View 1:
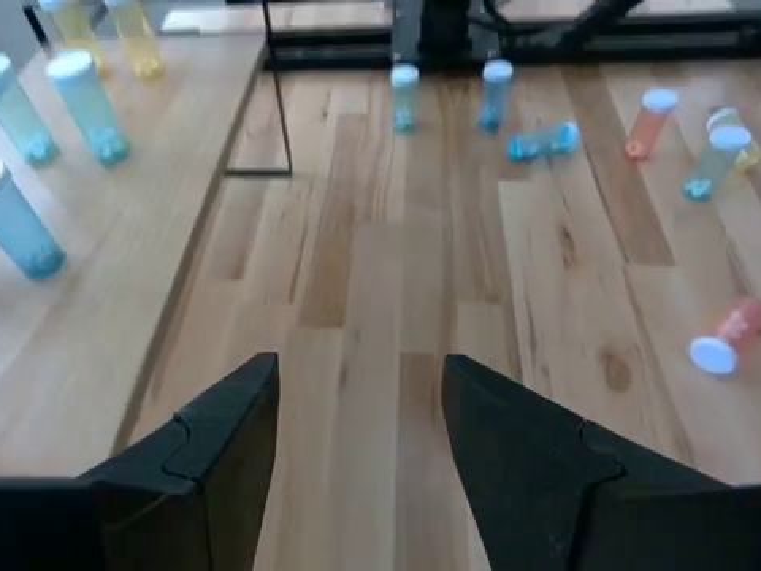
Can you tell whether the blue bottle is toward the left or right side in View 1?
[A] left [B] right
[A] left
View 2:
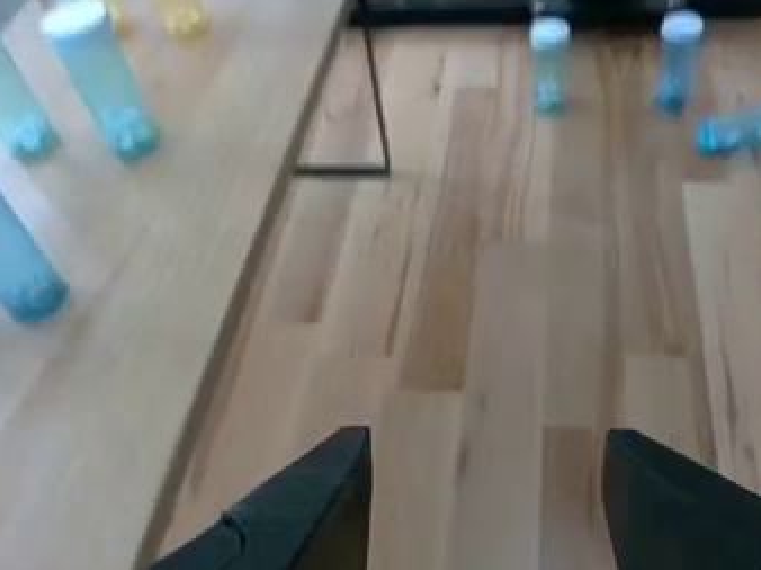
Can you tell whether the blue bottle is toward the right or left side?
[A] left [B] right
[A] left
